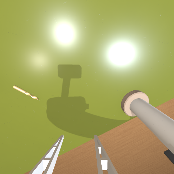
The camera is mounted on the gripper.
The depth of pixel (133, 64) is 294 millimeters.
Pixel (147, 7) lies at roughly 247 millimeters from the camera.
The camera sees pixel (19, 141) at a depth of 313 millimeters.
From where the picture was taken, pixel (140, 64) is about 298 millimeters away.
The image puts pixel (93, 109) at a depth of 322 millimeters.
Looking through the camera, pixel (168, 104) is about 1519 millimeters away.
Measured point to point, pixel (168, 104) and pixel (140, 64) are 1659 millimeters apart.
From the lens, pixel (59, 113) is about 305 millimeters away.
